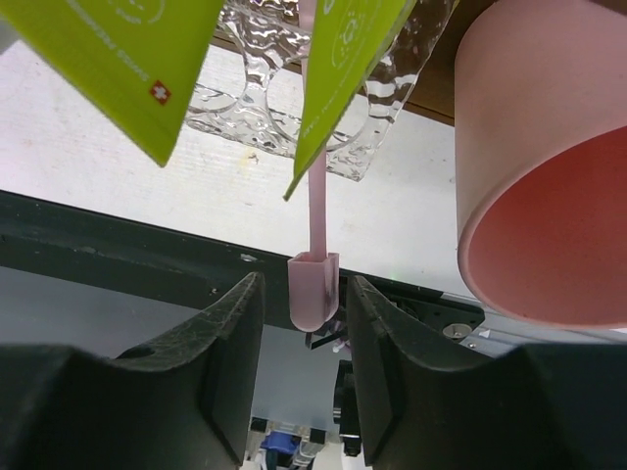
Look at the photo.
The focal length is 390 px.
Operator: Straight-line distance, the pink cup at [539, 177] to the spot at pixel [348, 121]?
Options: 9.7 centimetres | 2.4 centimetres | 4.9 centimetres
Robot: 9.7 centimetres
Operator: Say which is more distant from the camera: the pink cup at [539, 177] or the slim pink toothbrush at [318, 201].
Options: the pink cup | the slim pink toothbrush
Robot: the pink cup
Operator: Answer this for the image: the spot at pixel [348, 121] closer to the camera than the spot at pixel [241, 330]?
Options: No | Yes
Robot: No
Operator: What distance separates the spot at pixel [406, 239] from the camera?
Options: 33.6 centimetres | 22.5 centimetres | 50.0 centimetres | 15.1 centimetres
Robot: 33.6 centimetres
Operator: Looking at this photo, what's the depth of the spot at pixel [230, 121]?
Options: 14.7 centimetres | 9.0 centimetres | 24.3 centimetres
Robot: 14.7 centimetres
